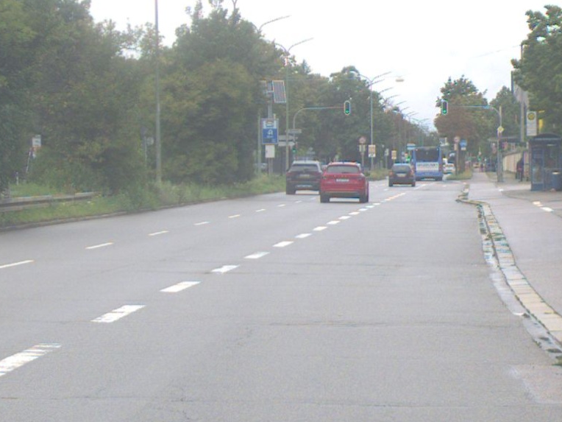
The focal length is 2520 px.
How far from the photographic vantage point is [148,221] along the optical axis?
74.7 meters

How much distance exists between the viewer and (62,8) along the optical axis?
55712 mm

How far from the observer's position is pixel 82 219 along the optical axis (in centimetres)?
6484

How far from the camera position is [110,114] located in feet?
243

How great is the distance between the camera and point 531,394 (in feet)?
63.2

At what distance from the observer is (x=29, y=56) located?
55511mm

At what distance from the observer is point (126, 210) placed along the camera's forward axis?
237 feet
